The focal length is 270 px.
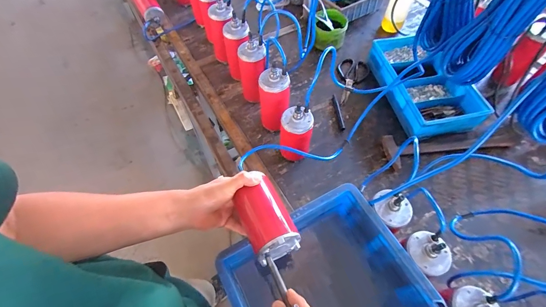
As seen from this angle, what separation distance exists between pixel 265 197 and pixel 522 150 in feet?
2.355

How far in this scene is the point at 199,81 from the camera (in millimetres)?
884

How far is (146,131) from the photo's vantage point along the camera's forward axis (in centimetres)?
176.8

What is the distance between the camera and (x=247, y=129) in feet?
2.577

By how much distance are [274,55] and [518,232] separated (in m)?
0.824

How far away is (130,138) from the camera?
174.9 cm

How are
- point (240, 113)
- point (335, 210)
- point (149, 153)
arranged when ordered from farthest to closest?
point (149, 153), point (240, 113), point (335, 210)

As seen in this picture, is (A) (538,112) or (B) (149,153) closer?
(A) (538,112)

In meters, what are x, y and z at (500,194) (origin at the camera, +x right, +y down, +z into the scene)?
(0.552, 0.098, 0.657)

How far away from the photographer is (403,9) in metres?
0.893

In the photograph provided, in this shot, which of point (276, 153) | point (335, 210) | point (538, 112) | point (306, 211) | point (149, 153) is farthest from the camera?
point (149, 153)

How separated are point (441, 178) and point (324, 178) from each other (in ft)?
0.958

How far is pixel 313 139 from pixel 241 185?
1.218 feet

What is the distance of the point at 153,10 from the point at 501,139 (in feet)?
3.766

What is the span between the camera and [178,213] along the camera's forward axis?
0.426 m

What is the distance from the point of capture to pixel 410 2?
877mm

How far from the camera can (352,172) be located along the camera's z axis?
0.701m

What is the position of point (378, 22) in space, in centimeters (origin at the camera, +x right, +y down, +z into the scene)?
(38.8, -48.4, 99.9)

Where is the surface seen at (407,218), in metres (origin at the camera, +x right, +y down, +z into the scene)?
(0.248, 0.120, 0.500)

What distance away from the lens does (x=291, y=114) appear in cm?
62.3

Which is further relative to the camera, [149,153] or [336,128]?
[149,153]

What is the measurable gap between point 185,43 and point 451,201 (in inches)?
37.92
